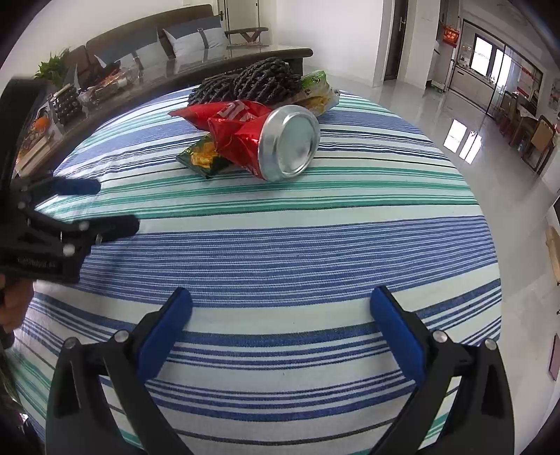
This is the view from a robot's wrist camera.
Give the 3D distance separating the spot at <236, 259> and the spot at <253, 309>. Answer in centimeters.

about 3.3 centimeters

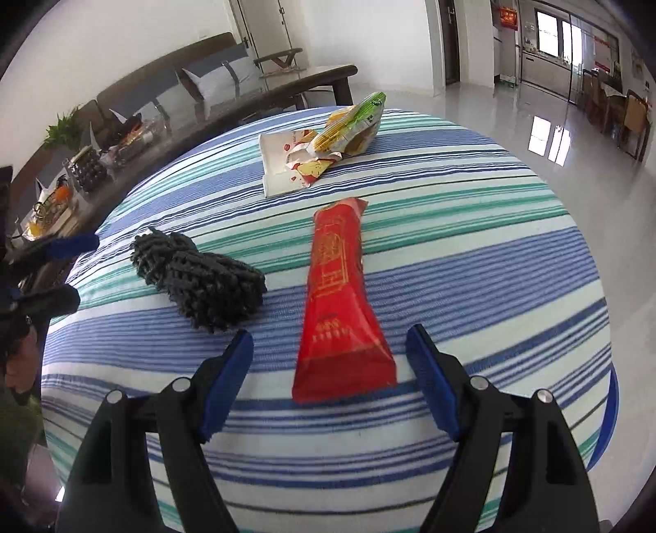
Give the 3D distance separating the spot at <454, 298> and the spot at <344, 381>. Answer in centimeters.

about 7.9 centimeters

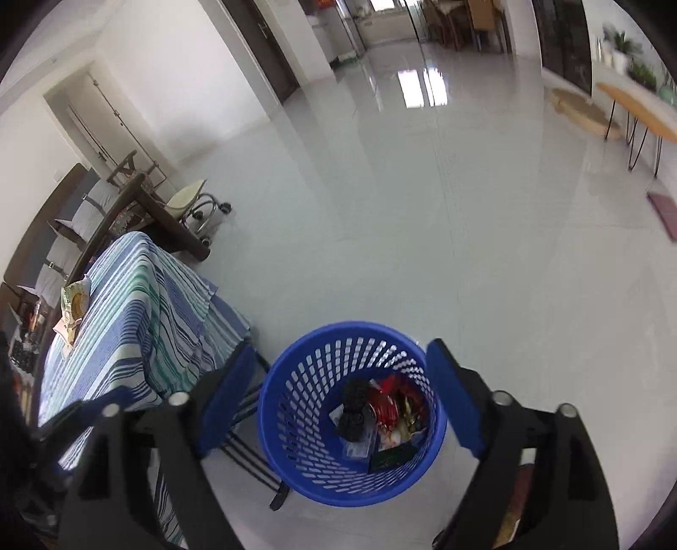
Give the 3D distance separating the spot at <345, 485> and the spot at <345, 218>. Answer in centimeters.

about 77.5 centimeters

